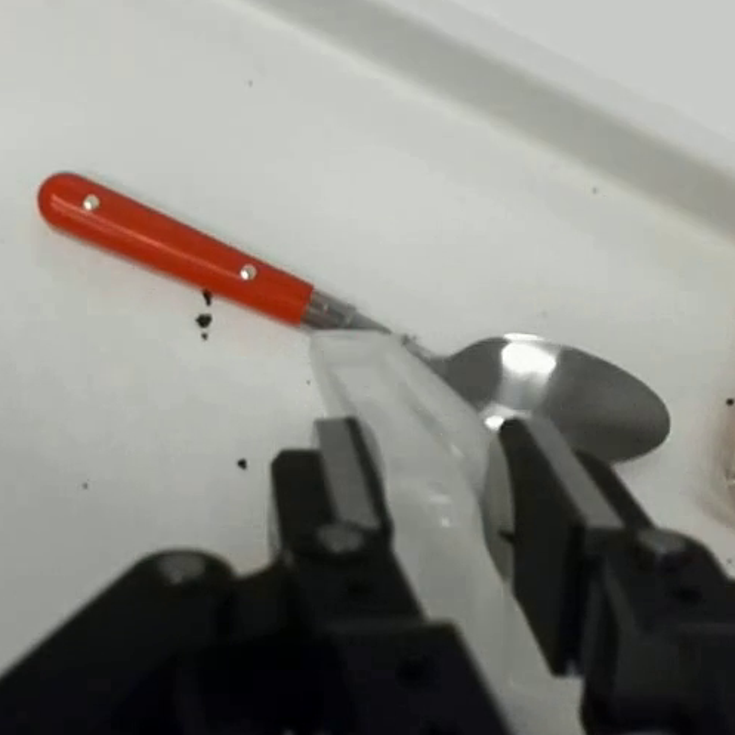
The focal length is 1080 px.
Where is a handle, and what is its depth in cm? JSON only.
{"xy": [87, 209], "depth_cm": 31.1}
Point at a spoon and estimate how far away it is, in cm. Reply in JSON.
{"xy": [521, 376], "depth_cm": 31.8}
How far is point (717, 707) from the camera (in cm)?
9.4
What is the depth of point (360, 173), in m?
0.339
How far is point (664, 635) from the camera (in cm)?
10.5
